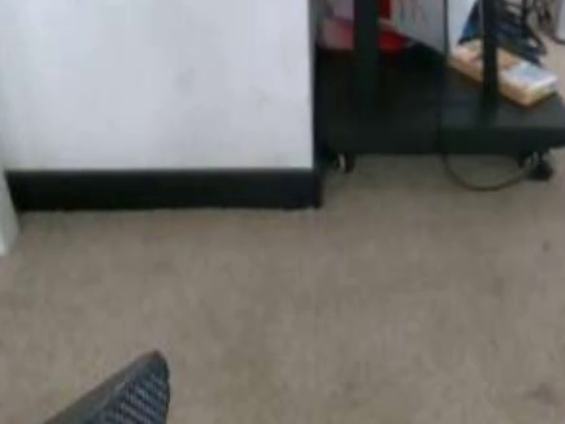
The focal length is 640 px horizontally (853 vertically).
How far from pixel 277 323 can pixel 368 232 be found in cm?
19.9

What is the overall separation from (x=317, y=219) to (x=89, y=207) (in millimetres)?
327

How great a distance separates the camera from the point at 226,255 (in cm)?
87.4

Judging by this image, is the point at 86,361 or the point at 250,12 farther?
the point at 250,12

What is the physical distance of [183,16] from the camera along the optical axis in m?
0.86

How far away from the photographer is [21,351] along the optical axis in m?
0.76

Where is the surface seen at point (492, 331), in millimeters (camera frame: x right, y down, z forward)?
(258, 109, 738)

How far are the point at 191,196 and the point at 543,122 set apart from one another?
542 millimetres

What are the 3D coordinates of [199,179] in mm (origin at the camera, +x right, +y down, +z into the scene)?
(-111, -31, 938)

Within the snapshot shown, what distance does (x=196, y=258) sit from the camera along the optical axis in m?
0.87

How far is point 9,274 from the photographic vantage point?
0.87 m

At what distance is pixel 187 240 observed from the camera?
903 mm

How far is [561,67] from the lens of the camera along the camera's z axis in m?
1.31

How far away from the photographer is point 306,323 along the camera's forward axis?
30.15 inches

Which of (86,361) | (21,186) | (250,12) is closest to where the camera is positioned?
(86,361)

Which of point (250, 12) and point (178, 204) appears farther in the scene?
point (178, 204)

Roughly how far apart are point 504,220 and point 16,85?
0.69 meters

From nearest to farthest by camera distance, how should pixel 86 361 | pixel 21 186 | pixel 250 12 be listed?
pixel 86 361
pixel 250 12
pixel 21 186

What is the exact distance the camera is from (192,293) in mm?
819

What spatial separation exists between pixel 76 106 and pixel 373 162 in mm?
444

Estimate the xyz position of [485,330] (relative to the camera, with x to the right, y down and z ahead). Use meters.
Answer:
(0.249, 0.108, 0.739)

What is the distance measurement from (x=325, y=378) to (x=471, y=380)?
16.5cm
